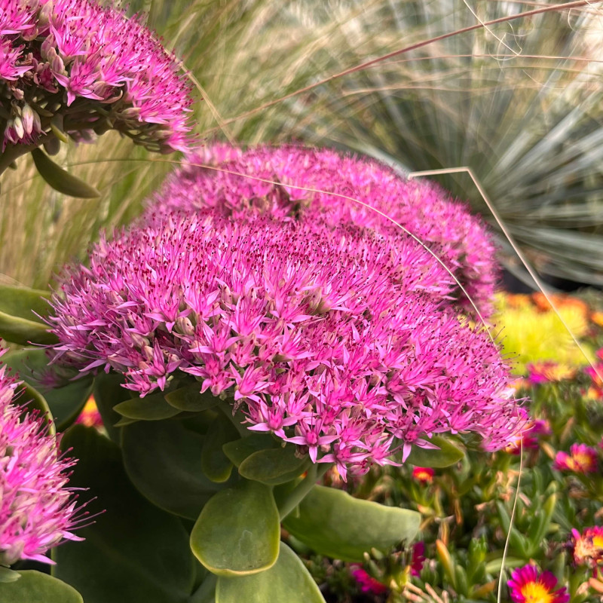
the depth at the surface at 126,287? Roughly 264 millimeters.
How far into the scene is the surface at 489,467, counting from the camera? That's 356 millimeters.
does the thick fleshy leaf at 349,524 exceed 700 millimeters in distance from the camera No
Work out how far the green stem at 303,488 is from the thick fleshy leaf at 349,524. approx 31 millimeters
How far does the green stem at 303,488 lie from the point of view of this shot? It's 279 millimeters away.
Estimate the camera's range to the surface at 237,308. Roughly 252 millimeters from the viewpoint.
What's the camera's distance to the surface at 477,401? Roughly 268 millimeters.
